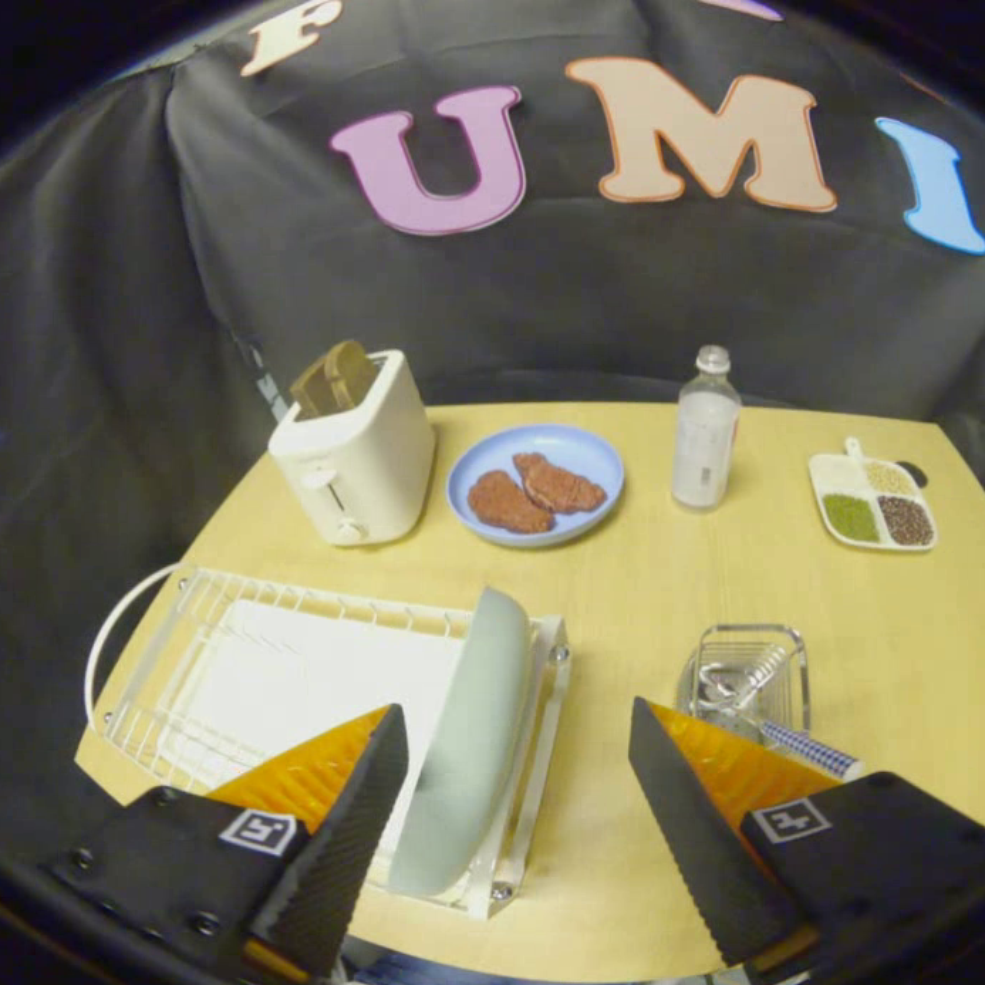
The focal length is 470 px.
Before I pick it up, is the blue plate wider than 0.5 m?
No
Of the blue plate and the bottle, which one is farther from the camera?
The blue plate
